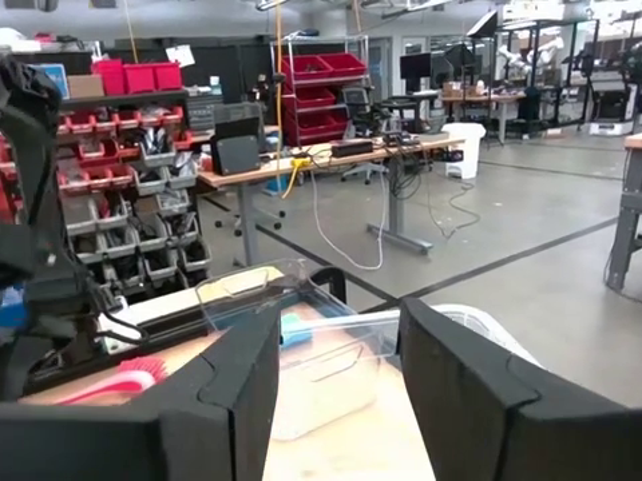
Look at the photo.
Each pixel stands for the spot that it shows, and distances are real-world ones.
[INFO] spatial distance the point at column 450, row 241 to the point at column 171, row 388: 3.39 meters
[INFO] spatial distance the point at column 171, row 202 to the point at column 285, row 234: 1.55 meters
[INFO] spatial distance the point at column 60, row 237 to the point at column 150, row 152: 1.64 meters
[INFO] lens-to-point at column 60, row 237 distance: 0.57 meters
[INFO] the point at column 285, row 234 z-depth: 3.66 meters
